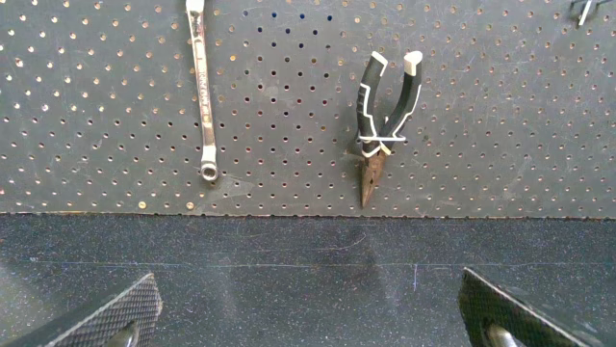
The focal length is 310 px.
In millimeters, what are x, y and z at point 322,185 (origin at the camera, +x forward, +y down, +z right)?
(348, 12, 24)

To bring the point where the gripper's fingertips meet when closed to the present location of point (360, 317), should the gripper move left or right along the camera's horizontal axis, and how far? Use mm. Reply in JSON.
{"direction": "right", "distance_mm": 48}

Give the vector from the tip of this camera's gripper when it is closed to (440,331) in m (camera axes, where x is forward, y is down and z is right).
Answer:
(0.151, 0.089, 0.110)

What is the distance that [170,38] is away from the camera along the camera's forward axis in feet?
0.936

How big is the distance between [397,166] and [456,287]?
133mm

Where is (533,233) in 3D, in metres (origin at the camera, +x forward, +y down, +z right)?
(0.356, 0.068, 0.267)

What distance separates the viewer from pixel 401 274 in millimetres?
295

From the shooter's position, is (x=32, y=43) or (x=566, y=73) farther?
(x=566, y=73)

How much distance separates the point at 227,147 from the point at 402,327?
0.232m

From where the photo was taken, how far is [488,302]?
7.6 centimetres

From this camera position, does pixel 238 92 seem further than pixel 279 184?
No

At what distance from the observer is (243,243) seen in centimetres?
32.0

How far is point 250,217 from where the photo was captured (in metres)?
0.357

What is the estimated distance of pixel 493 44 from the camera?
12.03 inches

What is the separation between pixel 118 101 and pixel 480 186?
0.400 meters

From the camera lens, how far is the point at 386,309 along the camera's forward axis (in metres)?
0.261

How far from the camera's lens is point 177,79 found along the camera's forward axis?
0.979ft

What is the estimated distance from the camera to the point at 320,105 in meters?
0.317

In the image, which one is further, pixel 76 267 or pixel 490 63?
pixel 490 63

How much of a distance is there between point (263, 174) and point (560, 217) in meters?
0.366

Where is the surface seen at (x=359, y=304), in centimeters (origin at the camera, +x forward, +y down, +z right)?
(26.6, 11.1, 4.9)

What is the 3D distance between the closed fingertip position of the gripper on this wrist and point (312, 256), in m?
0.218

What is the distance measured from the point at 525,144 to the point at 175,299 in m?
0.389

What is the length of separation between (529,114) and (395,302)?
0.248m

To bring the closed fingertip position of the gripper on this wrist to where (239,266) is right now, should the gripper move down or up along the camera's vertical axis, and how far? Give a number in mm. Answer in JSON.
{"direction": "down", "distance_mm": 51}
